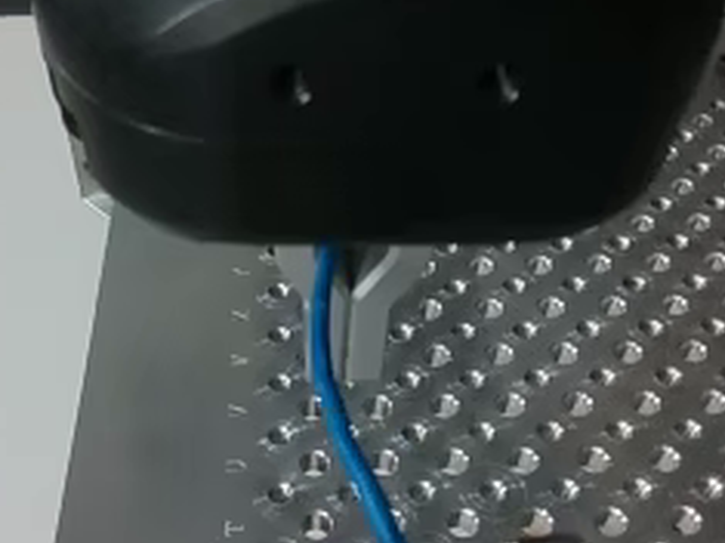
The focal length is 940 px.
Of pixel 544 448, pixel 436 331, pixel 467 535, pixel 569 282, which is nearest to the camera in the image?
pixel 467 535

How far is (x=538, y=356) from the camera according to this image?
0.301 metres

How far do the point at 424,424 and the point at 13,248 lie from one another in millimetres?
184

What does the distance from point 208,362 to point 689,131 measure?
8.57 inches

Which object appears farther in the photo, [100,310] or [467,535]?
[100,310]

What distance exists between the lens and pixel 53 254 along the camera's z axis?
35.8 centimetres

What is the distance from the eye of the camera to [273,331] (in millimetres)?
305

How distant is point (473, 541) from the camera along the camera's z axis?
254mm

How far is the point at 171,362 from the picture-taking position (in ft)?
0.963

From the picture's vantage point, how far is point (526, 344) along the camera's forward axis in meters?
0.305

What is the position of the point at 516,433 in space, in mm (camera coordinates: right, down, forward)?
(45, 48, 280)

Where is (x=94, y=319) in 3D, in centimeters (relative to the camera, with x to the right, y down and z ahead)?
(-8.9, 1.6, 30.5)

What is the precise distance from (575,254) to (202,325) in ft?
0.434

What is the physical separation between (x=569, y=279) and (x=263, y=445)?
12.3 centimetres

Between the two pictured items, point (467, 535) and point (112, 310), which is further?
point (112, 310)

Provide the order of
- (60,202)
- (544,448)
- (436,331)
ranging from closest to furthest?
(544,448)
(436,331)
(60,202)

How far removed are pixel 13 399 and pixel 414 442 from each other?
13.5 cm

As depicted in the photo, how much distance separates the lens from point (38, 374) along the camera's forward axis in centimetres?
31.2

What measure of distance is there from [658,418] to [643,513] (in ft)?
0.113

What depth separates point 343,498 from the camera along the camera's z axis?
0.264 meters

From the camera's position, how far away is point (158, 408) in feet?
0.919

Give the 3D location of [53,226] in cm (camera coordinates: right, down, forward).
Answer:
(-12.5, -1.8, 37.1)

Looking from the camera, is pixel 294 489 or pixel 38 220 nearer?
pixel 294 489
